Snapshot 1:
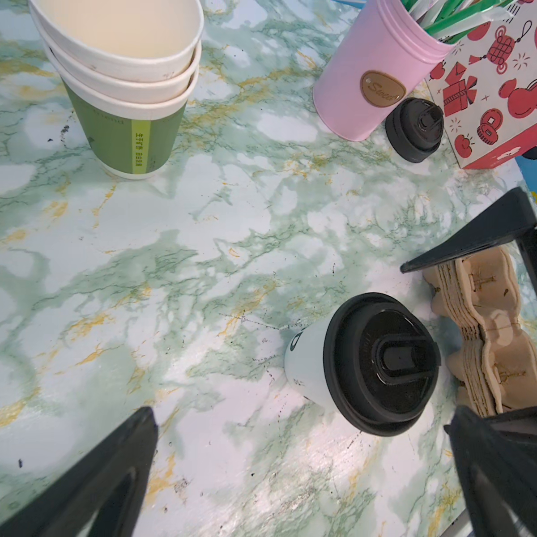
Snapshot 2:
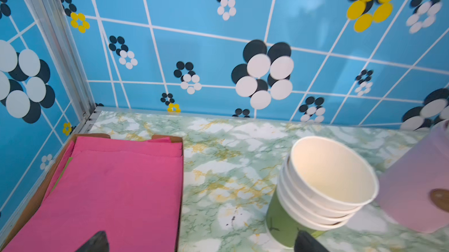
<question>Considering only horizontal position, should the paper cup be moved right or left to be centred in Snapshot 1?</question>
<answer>right</answer>
